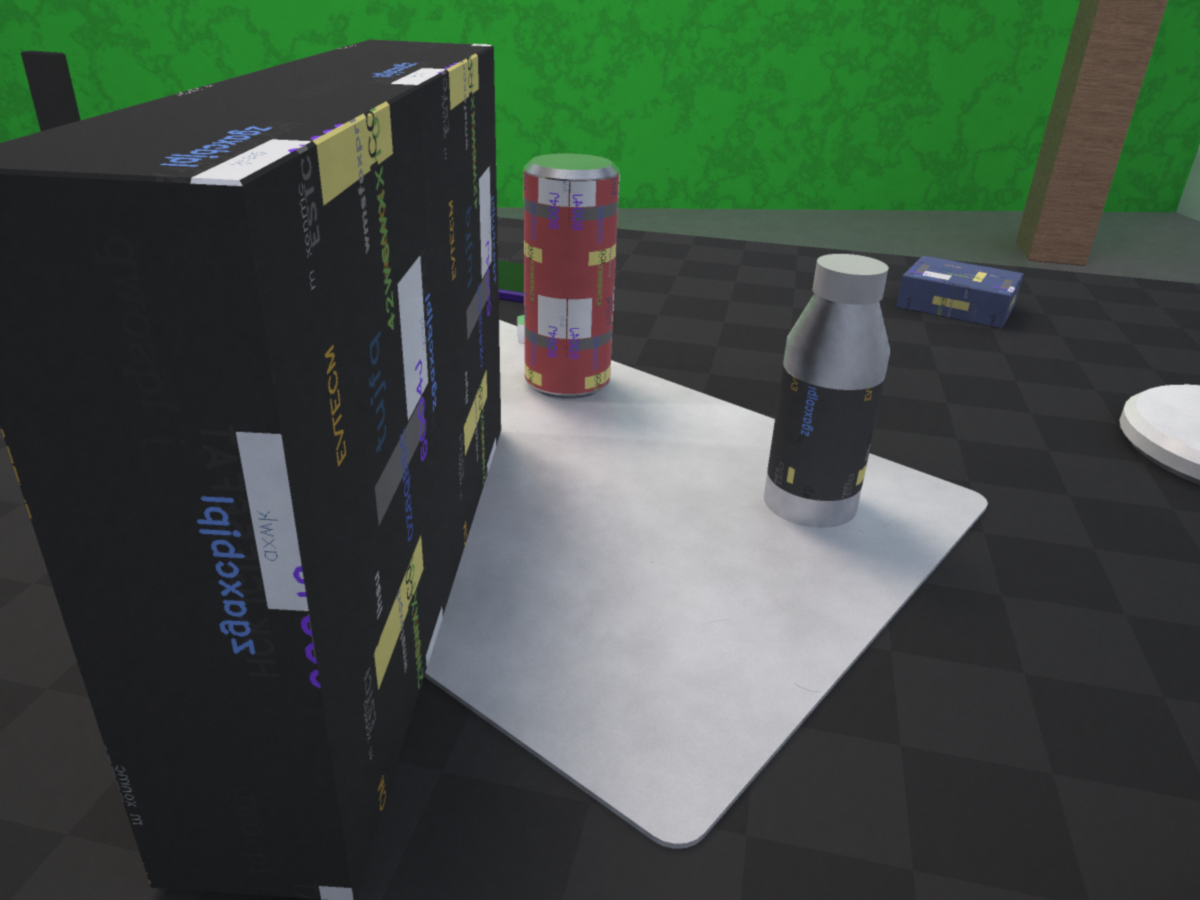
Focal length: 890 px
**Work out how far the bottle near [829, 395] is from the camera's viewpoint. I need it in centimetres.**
38.8 cm.

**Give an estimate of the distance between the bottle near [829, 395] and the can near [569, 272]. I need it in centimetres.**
17.3 cm.

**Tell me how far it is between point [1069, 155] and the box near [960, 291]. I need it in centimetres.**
294.5 cm.

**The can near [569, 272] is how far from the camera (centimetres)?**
49.2 cm.

